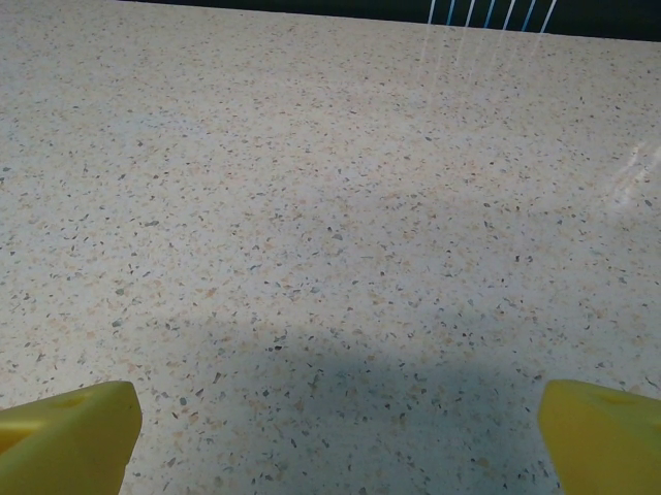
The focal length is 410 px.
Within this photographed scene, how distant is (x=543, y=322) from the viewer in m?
0.186

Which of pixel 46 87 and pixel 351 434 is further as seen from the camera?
pixel 46 87

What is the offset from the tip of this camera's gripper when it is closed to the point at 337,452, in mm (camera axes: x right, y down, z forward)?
(1, 41, 58)

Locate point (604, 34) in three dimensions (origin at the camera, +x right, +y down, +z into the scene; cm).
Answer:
(26.3, -20.9, 38.5)

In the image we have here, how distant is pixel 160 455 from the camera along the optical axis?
148 millimetres

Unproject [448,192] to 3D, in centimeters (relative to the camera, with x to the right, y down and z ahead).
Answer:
(6.9, -3.5, 23.8)

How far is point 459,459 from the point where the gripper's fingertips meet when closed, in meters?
0.085

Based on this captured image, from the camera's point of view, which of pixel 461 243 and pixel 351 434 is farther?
pixel 461 243

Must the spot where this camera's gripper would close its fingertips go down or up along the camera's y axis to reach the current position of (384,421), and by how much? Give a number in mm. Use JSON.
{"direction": "down", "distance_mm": 32}

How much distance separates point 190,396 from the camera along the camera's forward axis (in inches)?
6.39

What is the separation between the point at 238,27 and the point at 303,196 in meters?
0.232

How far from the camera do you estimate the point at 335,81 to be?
313 mm

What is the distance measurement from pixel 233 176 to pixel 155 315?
0.097 metres

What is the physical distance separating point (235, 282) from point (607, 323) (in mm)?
176

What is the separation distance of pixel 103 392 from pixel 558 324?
183mm

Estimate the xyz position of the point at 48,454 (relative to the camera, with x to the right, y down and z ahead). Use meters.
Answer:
(-0.047, 0.034, 0.066)

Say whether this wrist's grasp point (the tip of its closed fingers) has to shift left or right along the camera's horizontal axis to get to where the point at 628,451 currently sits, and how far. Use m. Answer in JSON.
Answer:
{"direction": "right", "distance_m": 0.048}

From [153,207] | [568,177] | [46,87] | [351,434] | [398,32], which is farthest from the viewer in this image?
[398,32]

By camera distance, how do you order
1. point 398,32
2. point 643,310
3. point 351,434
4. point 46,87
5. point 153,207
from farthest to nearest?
1. point 398,32
2. point 46,87
3. point 153,207
4. point 643,310
5. point 351,434

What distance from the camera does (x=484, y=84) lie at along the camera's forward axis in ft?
1.036

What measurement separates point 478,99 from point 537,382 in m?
0.217

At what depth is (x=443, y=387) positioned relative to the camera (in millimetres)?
166

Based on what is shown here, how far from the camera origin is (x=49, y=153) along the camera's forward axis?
253 mm

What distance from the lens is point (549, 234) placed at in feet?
0.719

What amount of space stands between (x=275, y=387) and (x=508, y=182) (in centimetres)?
18.2

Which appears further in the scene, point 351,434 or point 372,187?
point 372,187

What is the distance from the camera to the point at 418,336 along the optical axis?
0.180 metres
